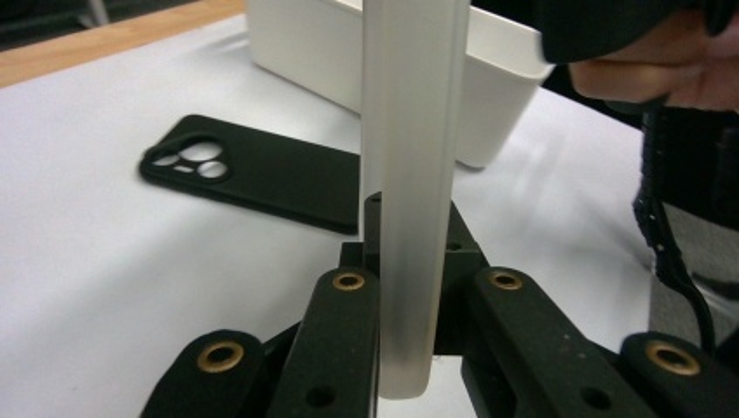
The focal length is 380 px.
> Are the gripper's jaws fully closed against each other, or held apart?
Held apart, around an object
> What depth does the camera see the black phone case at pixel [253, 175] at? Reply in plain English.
The scene depth at the black phone case at pixel [253, 175] is 27 centimetres.
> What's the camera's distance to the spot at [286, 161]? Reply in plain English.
By my estimate, the spot at [286, 161] is 29 centimetres from the camera.
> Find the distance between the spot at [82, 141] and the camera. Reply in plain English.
The camera is separated from the spot at [82, 141] by 28 centimetres.
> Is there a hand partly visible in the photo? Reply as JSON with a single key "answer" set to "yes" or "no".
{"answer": "yes"}
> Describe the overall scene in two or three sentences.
A black gripper is at the bottom of the view, with a long, translucent whitish object standing upright between its jaws. Behind it, a black phone case with camera cutouts and a white plastic bin rest on a white surface. Part of a person's hand and a dark cable or strap can be seen on the right.
